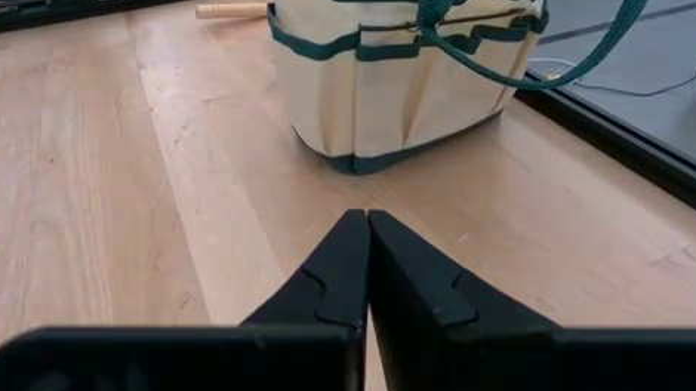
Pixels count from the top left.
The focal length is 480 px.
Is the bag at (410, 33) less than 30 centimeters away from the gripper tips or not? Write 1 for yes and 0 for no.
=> 1
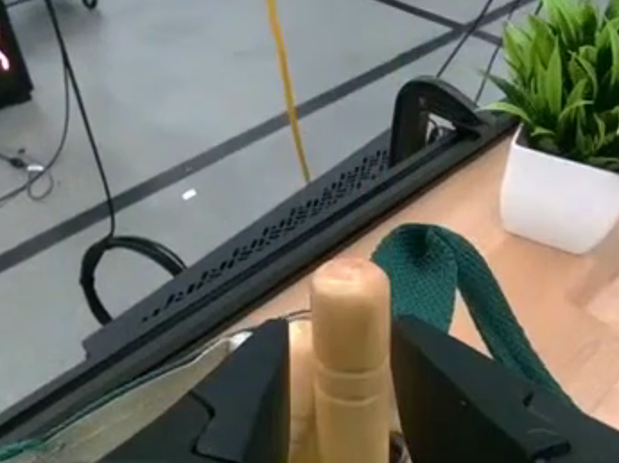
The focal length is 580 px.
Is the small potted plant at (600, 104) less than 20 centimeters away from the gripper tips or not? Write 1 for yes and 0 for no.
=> 0
